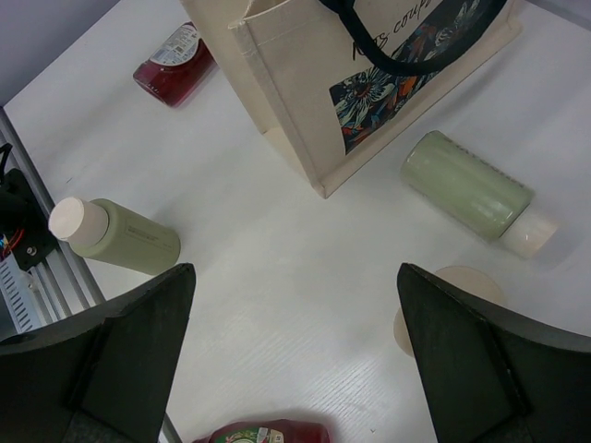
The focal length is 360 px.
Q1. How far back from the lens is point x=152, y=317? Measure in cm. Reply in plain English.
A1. Point x=152, y=317 appears at a camera distance of 10.8 cm.

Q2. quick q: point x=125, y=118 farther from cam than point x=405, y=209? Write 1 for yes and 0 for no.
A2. 1

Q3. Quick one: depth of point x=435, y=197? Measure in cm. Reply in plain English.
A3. The range from the camera to point x=435, y=197 is 38.7 cm.

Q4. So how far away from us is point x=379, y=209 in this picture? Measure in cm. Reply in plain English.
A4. Point x=379, y=209 appears at a camera distance of 44.3 cm.

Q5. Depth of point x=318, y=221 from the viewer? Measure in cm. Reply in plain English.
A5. Relative to the camera, point x=318, y=221 sits at a depth of 45.9 cm.

